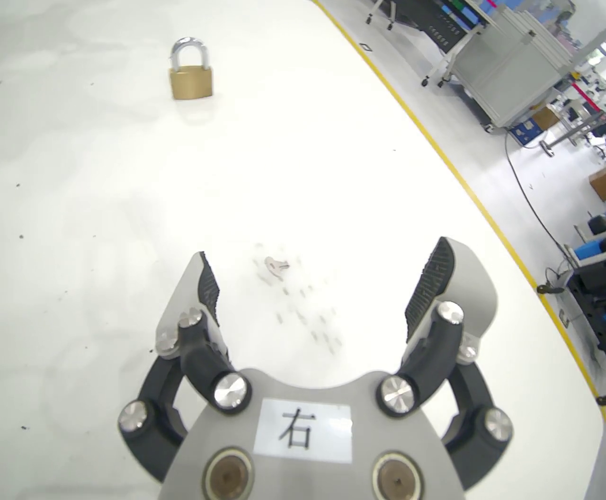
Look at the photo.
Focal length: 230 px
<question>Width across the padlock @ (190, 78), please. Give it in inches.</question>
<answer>About 1.7 in, judging by the image.</answer>
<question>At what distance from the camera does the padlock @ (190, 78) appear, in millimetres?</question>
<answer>Approximately 232 mm.</answer>
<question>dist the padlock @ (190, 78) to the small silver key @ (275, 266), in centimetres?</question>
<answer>Roughly 22.1 cm in a straight line.</answer>
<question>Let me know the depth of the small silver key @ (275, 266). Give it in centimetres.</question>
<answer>Close to 20.5 cm.</answer>
